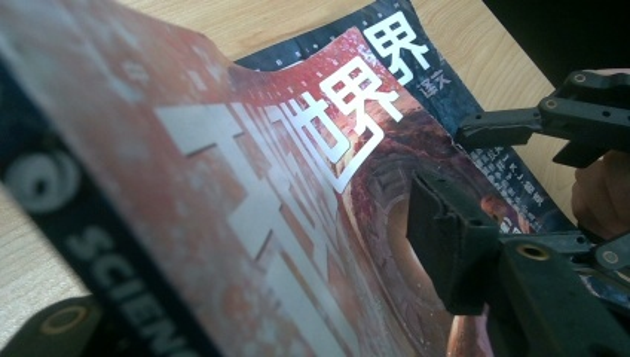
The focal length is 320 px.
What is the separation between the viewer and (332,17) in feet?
0.729

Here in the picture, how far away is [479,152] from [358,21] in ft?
0.351

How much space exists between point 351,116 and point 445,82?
3.23 inches

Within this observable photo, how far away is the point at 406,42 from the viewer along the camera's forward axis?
0.653 ft

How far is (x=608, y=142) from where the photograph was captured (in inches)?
6.05

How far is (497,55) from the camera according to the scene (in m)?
0.305

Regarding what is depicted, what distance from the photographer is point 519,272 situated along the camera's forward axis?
62 millimetres

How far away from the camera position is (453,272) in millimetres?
75

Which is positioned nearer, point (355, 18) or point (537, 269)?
point (537, 269)

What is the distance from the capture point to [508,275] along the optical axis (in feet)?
0.209

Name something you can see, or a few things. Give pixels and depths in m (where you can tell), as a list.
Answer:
- dark blue magazine (459, 95): 0.206 m
- red magazine (245, 185)

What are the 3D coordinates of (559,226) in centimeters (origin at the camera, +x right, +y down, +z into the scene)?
(15.6, 3.1, 20.4)

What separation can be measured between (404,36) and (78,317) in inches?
8.16

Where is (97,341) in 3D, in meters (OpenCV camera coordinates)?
(-0.036, 0.027, 0.052)

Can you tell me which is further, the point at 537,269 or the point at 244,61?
the point at 244,61

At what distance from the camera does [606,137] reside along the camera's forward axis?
15.3 centimetres

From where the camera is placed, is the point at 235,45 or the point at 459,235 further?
the point at 235,45

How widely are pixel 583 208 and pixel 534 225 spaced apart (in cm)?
2.6
